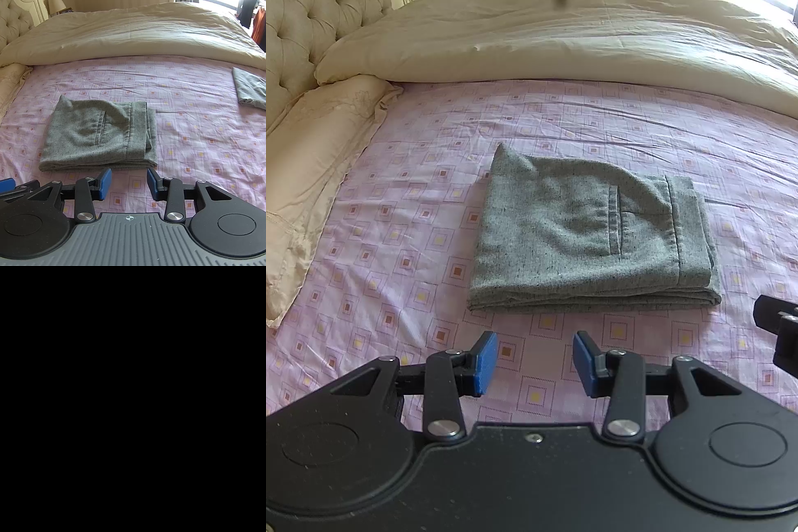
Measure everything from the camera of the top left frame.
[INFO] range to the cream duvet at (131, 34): 67.1 centimetres.
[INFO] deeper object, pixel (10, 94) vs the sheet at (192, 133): Pixel (10, 94).
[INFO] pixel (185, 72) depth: 56.2 centimetres.
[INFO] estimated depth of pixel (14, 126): 46.1 centimetres.
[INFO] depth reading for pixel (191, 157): 36.1 centimetres.
